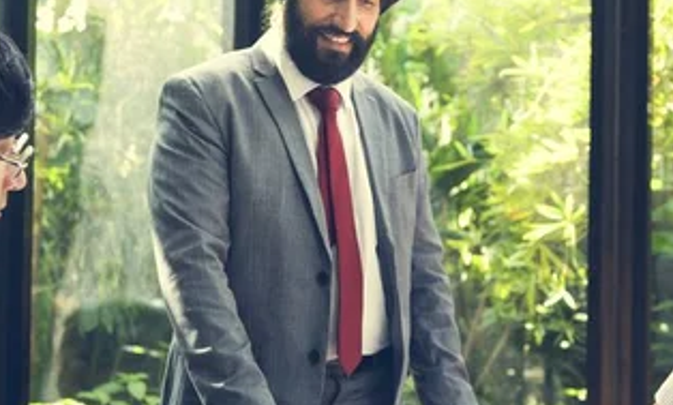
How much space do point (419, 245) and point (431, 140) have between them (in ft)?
6.51

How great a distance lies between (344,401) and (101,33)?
1915 mm

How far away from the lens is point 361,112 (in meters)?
3.50

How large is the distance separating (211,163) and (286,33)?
0.39 metres

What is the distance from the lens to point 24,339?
171 inches

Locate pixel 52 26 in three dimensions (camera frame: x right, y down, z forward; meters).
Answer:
(-0.76, -0.47, 4.50)

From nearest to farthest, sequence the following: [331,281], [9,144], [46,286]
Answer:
[9,144], [331,281], [46,286]

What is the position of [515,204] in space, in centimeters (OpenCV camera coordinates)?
(58, 1, 539)

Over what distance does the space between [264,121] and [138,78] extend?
171cm

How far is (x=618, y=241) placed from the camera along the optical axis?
5.23 m

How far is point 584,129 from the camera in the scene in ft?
17.4

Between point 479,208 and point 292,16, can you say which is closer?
point 292,16

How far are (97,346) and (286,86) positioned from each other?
5.17ft

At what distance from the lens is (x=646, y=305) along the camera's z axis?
17.2ft

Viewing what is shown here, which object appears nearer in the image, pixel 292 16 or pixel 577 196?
pixel 292 16

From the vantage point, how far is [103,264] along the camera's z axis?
481 centimetres

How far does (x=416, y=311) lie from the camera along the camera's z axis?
346cm

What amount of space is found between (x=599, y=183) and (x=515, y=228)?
326 millimetres

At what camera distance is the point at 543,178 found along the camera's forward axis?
17.6 ft

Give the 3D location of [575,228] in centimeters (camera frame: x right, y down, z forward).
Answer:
(77, 8, 531)

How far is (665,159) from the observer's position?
5.25 meters

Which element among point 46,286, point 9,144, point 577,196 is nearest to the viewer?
point 9,144

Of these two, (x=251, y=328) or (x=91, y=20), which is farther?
(x=91, y=20)
